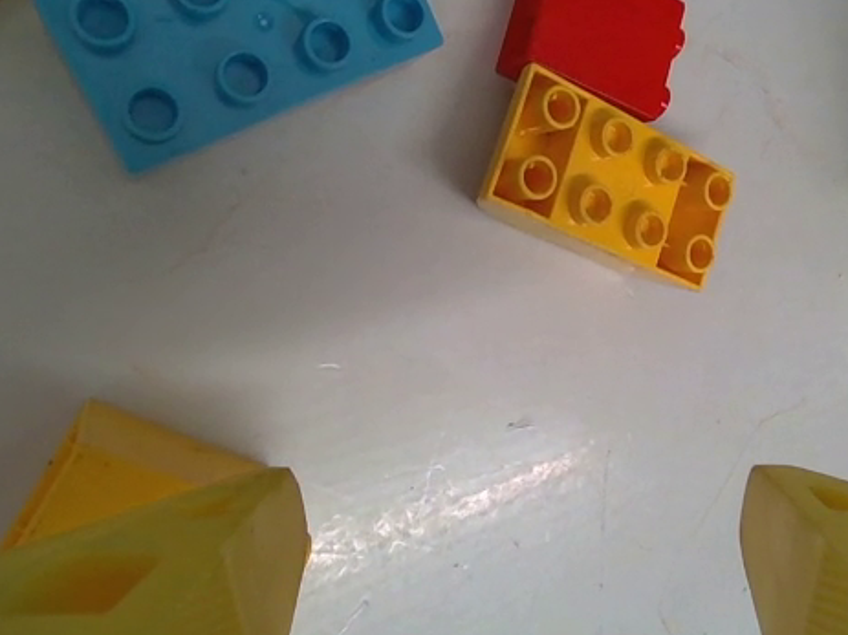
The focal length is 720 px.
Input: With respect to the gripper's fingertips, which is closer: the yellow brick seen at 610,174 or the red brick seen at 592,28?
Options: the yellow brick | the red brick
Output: the yellow brick
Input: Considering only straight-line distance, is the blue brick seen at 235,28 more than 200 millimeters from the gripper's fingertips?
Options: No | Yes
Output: No
